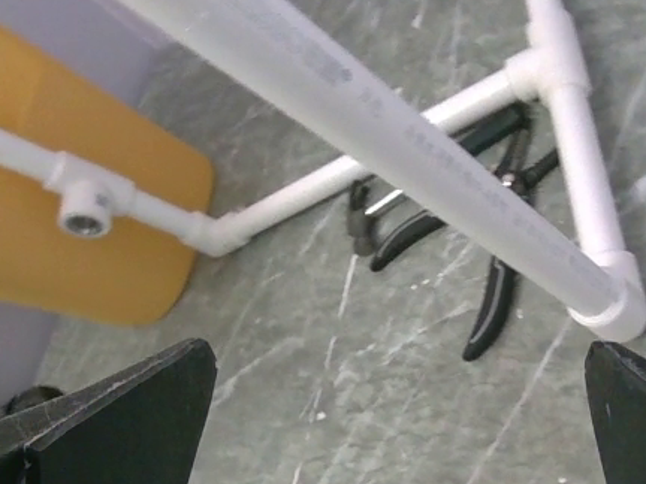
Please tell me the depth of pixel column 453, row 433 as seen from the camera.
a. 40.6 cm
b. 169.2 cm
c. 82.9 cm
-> a.
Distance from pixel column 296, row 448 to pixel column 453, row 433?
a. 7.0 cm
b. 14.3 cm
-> b.
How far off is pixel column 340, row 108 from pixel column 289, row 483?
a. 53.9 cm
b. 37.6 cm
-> b.
